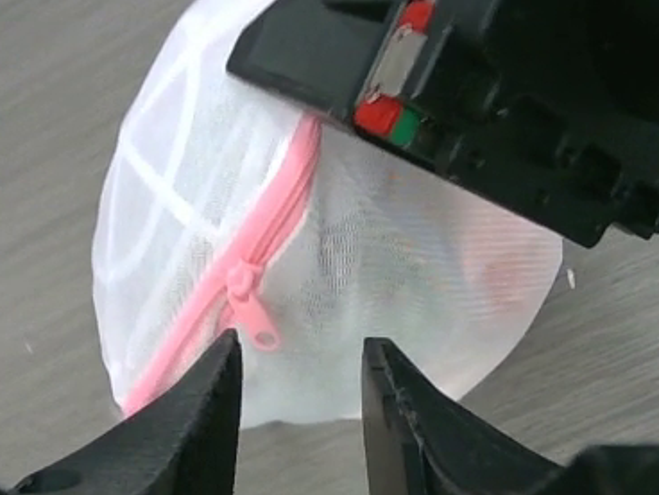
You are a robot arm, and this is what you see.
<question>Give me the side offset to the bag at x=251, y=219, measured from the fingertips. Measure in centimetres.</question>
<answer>It's 1.3 centimetres to the left.</answer>
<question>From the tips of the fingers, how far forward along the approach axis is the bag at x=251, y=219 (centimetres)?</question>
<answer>Something like 3.5 centimetres.</answer>
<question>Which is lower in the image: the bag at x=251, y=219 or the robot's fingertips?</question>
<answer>In the image, the robot's fingertips appear lower than the bag at x=251, y=219.</answer>
